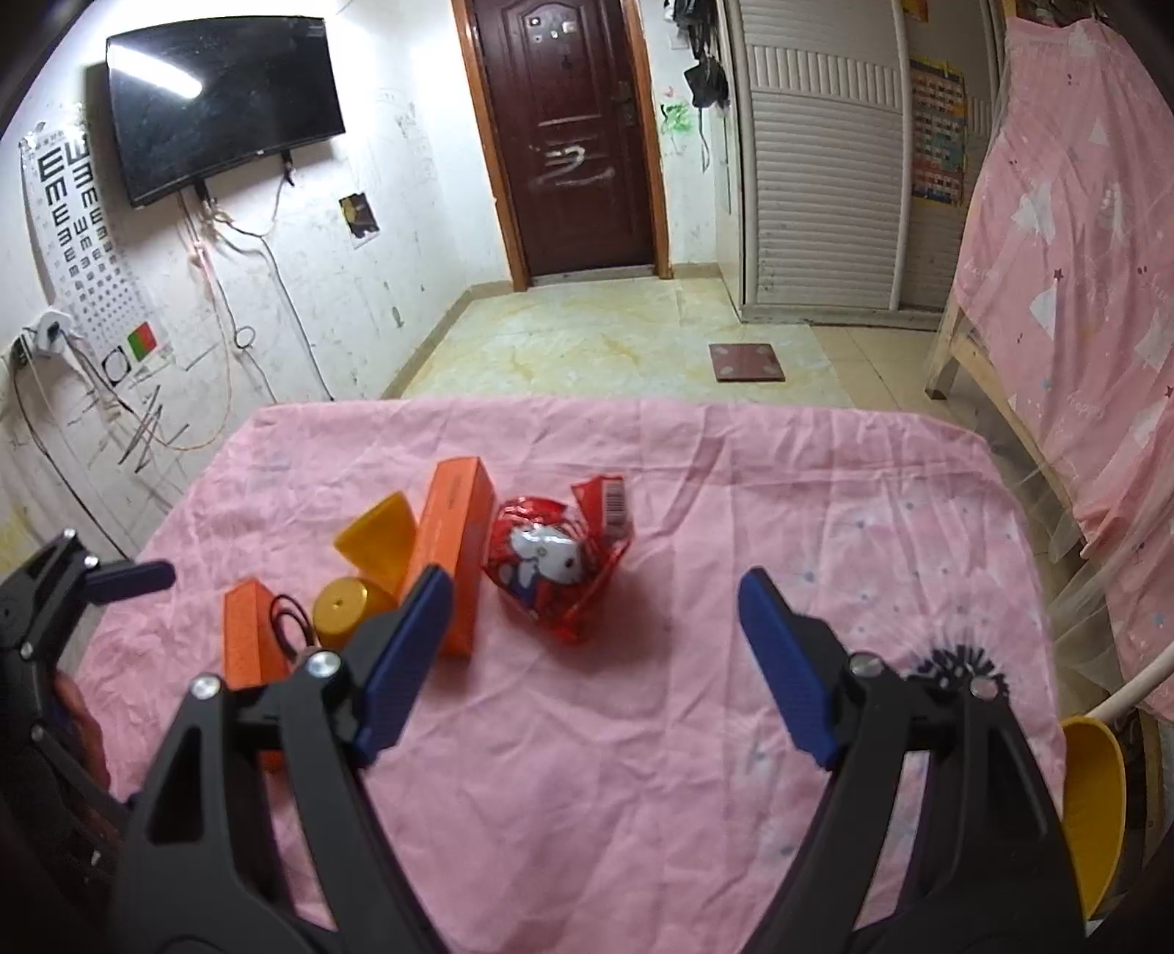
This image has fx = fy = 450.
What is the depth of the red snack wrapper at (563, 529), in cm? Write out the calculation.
True size ≈ 5.4 cm
Opposite edges: (522, 610), (589, 479)
Size in the image = √((589 - 522)² + (610 - 479)²) = 147 px
Depth = focal length × true size / size in the image = 450 × 5.4 / 147 = 16.5 cm
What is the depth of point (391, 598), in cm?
17.7
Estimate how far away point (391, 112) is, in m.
1.484
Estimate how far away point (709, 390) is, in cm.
154.2
